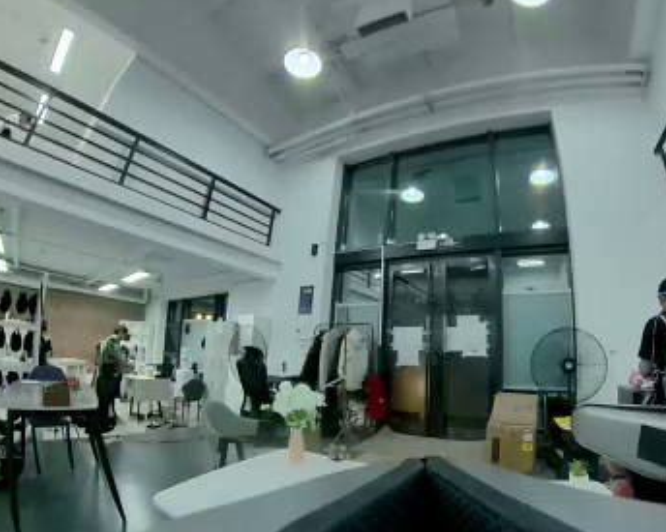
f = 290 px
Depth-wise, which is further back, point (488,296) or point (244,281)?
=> Point (244,281)
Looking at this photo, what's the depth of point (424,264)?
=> 425cm
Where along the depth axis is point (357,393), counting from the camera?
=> 390cm
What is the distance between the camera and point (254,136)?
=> 583cm
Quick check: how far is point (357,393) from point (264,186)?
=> 424cm
